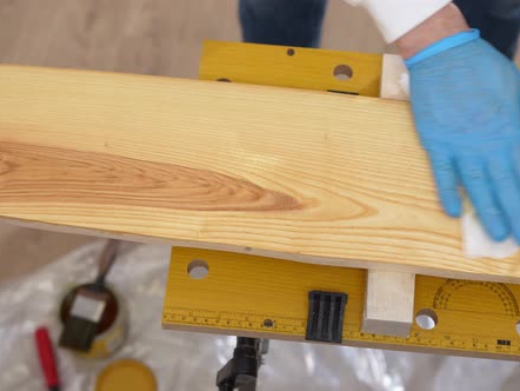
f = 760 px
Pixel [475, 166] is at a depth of 68.9 cm.
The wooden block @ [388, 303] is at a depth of 70.3 cm.
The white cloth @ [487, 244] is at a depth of 67.2 cm.
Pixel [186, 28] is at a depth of 143.1 cm.
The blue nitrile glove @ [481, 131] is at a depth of 69.5 cm.
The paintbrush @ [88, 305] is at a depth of 105.3 cm.
